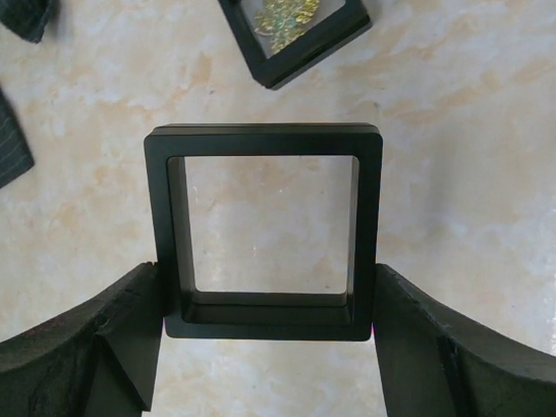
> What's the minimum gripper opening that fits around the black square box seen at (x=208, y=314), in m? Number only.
0.066
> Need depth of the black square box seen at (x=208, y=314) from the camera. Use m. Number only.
0.147
